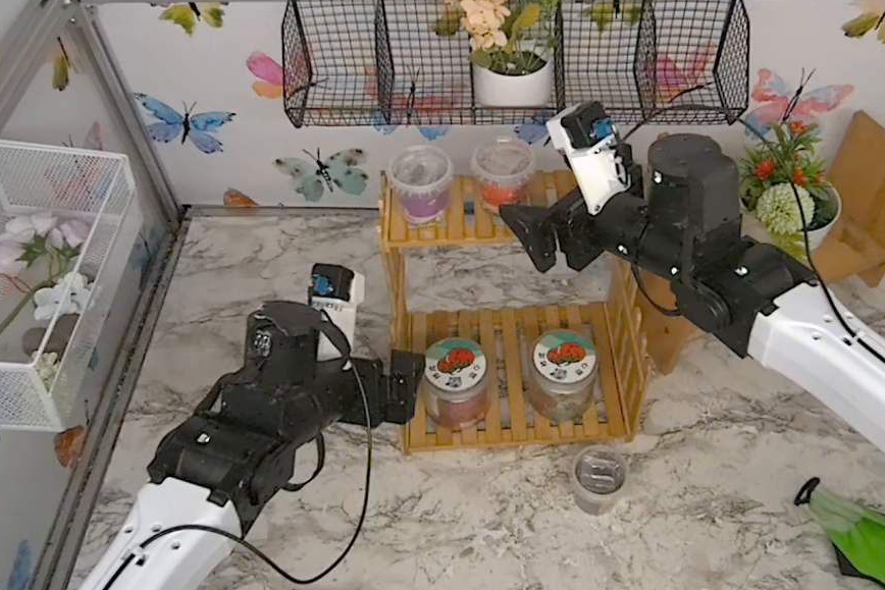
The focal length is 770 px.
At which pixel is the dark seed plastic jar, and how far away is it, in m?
(600, 473), 0.888 m
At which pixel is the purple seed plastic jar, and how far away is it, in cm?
(421, 175), 79.9 cm
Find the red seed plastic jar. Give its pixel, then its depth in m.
(501, 169), 0.802 m
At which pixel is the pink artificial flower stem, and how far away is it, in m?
(39, 249), 0.758 m
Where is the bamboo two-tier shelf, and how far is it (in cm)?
(559, 373), 91.9 cm
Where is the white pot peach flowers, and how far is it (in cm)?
(510, 23), 87.8 cm
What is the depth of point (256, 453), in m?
0.549
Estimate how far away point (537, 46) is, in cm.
92.8
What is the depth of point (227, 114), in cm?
113.2
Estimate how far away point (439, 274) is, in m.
1.160
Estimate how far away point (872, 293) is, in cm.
113.7
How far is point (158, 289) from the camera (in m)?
1.194
